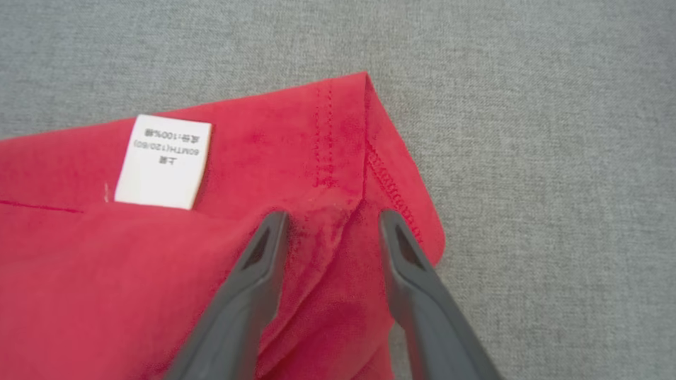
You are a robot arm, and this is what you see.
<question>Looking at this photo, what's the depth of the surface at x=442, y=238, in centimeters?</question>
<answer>11.9 centimetres</answer>
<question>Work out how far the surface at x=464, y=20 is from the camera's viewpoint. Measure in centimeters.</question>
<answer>14.8 centimetres</answer>
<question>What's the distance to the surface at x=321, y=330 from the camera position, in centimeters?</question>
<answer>11.1 centimetres</answer>
